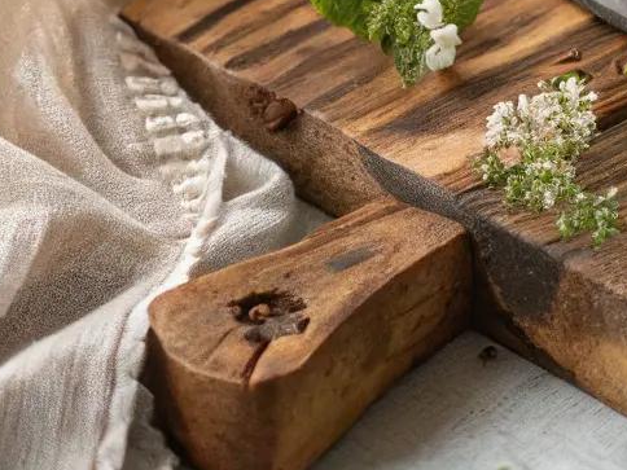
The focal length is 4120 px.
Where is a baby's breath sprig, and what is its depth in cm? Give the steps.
Location: (549, 156)
Endpoints: (524, 92), (599, 245)
Span in pixels = √((599 − 524)² + (245 − 92)²) = 170 px
Actual span ≈ 4.7 cm
Depth = focal length × actual span ÷ span in pixels = 4120 × 4.7 ÷ 170 = 113.9 cm
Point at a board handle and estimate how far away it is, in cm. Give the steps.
Location: (305, 339)
Endpoints: (165, 426), (464, 232)
Span in pixels = √((464 − 165)² + (426 − 232)²) = 356 px
Actual span ≈ 9.4 cm
Depth = focal length × actual span ÷ span in pixels = 4120 × 9.4 ÷ 356 = 108.8 cm
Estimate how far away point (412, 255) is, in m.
1.10
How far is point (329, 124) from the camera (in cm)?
115.1
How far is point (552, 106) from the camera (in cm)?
113.7
